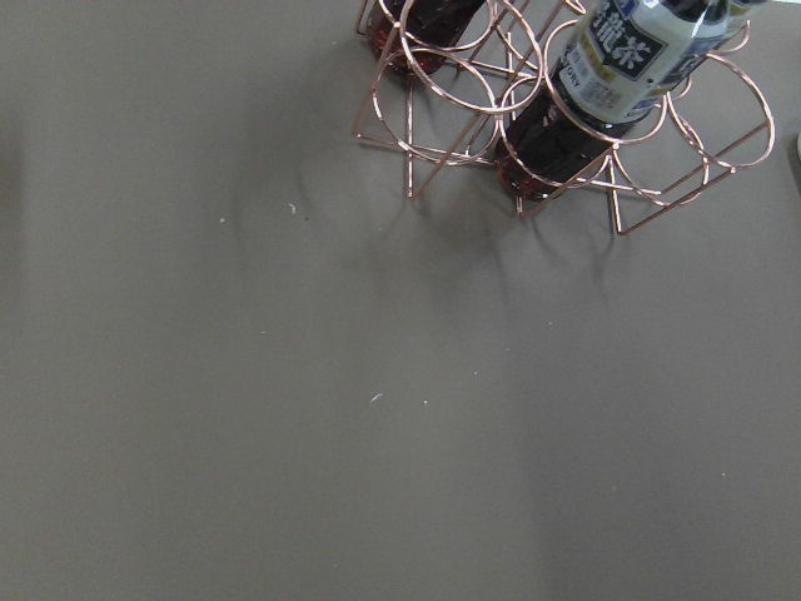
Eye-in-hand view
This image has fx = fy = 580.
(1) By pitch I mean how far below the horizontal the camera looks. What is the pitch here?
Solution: 66 degrees
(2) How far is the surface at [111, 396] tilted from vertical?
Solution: 90 degrees
